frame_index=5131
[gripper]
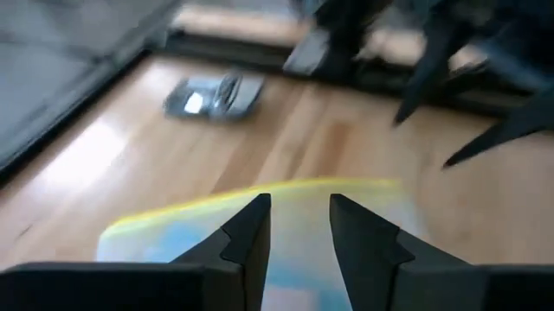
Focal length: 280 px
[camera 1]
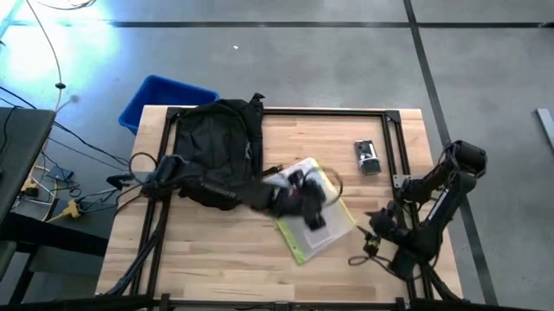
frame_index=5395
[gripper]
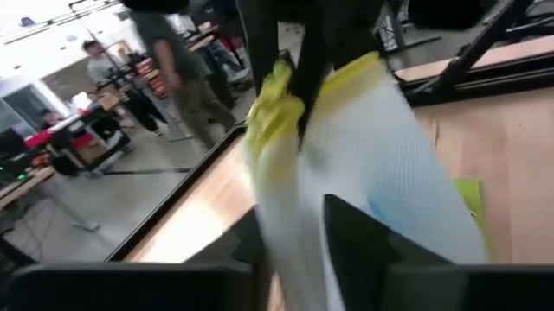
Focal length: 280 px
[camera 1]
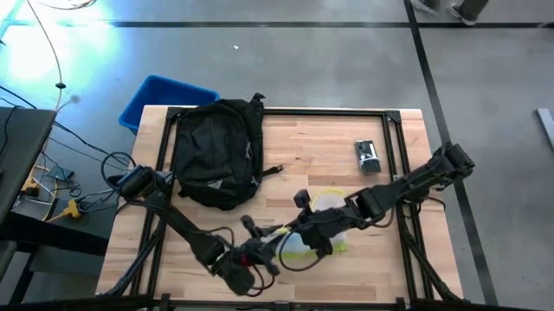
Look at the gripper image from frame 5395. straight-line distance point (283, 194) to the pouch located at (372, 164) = 2.4 inches
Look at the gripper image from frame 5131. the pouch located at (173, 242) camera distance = 12.0 inches
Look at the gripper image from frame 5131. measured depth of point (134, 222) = 12.8 inches
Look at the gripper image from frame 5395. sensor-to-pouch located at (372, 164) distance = 5.4 inches
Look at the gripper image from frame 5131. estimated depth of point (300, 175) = 13.4 inches
